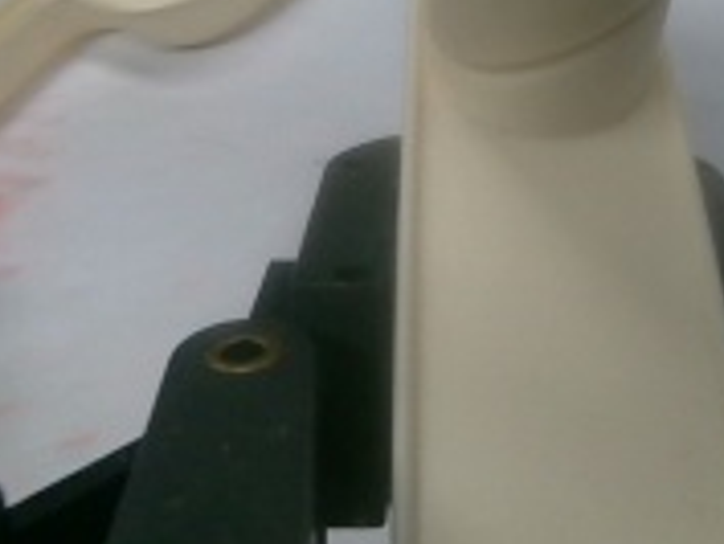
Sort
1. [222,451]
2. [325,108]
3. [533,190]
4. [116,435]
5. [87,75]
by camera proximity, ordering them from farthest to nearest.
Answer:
[87,75], [325,108], [116,435], [533,190], [222,451]

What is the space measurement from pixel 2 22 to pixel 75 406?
15.9 centimetres

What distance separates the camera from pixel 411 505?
71 millimetres

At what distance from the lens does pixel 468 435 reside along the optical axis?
0.242 feet

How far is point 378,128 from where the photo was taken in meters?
0.215

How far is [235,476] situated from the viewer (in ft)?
0.205

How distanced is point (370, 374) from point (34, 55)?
0.824ft

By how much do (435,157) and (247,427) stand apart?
0.119 feet

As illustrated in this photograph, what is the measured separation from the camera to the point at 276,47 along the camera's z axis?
254mm

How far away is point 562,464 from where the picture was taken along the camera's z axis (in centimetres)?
7.1

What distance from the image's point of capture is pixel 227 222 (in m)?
0.220

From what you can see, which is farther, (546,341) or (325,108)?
(325,108)

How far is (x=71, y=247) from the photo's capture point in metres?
0.241

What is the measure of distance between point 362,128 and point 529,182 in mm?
134

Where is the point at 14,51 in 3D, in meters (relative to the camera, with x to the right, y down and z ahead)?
(-0.111, -0.071, 0.289)

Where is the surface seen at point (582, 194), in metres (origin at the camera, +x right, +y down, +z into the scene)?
(0.022, -0.008, 0.086)

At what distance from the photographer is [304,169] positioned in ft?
0.716

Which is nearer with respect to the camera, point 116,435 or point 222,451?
point 222,451

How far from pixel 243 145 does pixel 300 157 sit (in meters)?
0.021

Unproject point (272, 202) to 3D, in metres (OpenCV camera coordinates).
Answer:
(-0.021, -0.017, 0.217)

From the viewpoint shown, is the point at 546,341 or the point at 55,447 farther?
the point at 55,447

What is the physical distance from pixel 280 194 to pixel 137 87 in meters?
0.083

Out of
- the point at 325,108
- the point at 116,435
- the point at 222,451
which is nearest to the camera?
the point at 222,451
